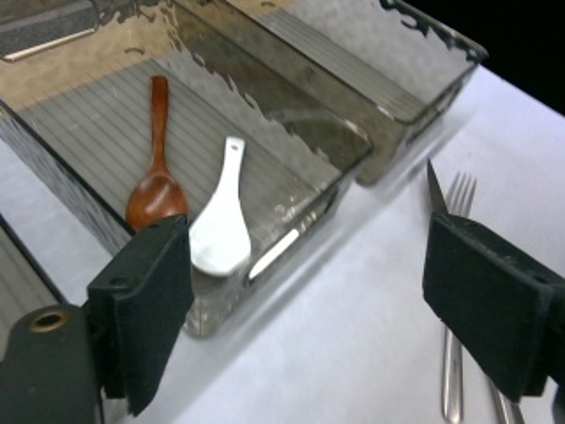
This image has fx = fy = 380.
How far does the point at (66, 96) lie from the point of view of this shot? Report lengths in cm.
approx. 32.1 cm
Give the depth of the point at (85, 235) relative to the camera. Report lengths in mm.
approx. 256 mm
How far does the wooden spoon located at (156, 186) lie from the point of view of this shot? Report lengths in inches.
approx. 10.4 in
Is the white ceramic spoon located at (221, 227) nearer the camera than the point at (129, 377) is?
no
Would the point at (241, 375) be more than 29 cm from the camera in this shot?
no
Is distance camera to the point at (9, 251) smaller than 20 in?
yes
